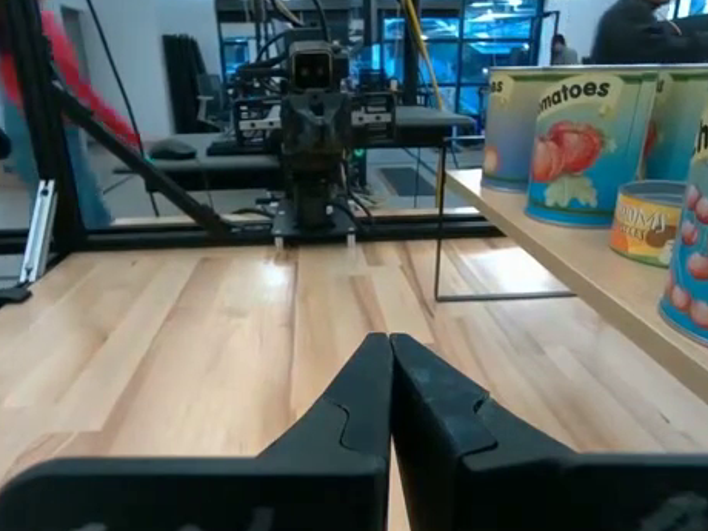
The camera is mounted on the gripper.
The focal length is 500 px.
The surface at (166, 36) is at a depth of 4.374 m.
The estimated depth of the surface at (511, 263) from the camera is 0.668 m.
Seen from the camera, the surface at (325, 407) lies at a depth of 0.072 m.
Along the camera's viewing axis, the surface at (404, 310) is 0.542 m out.
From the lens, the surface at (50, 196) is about 0.680 m away.
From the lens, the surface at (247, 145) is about 0.562 m away.
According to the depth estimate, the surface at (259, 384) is 0.417 m from the camera.
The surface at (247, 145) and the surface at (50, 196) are 0.322 m apart.
